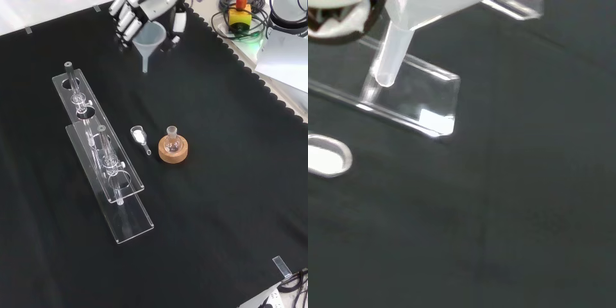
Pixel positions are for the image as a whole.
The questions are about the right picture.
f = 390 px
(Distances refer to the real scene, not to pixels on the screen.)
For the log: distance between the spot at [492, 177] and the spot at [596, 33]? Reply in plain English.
The distance from the spot at [492, 177] to the spot at [596, 33] is 41.5 cm.
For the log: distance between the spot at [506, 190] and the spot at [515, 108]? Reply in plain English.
The distance from the spot at [506, 190] to the spot at [515, 108] is 13.1 cm.
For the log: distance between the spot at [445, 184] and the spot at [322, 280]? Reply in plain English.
The distance from the spot at [445, 184] to the spot at [322, 280] is 16.3 cm.
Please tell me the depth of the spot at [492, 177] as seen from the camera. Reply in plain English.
Relative to the camera, the spot at [492, 177] sits at a depth of 47.3 cm.
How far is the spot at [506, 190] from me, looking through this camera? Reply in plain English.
The spot at [506, 190] is at a depth of 47.4 cm.
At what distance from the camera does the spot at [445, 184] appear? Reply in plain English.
The distance from the camera to the spot at [445, 184] is 43.8 cm.
